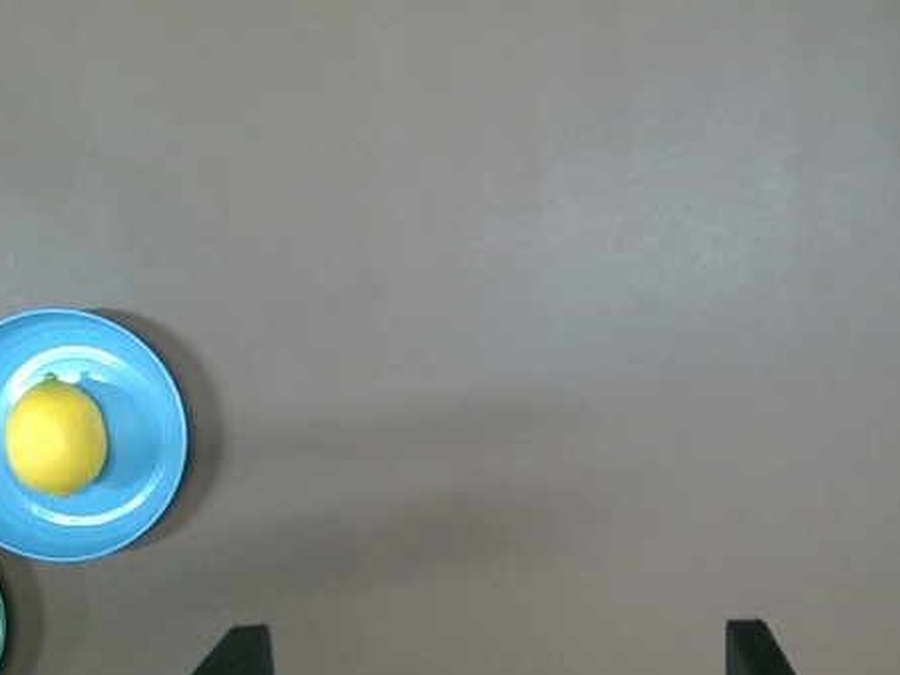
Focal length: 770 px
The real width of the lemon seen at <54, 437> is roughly 7.7 cm.
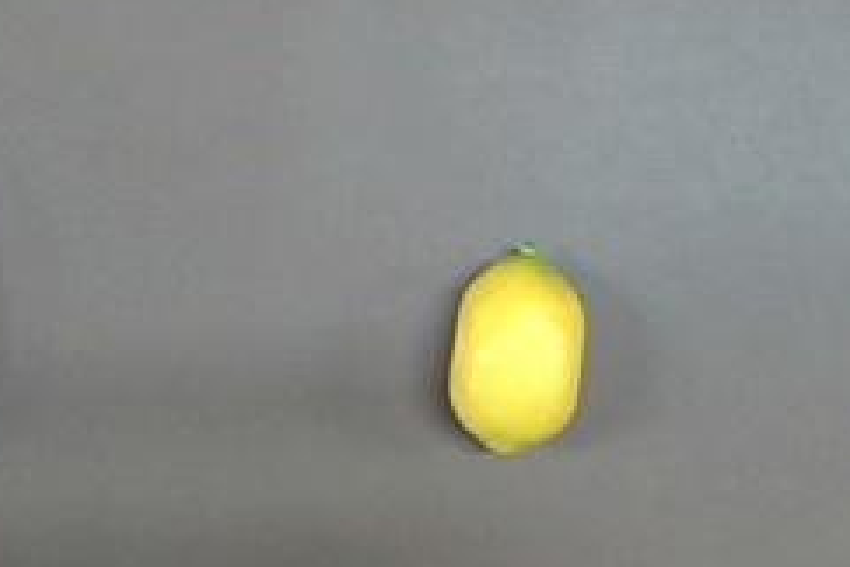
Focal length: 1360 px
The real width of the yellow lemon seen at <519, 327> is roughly 5.5 cm.
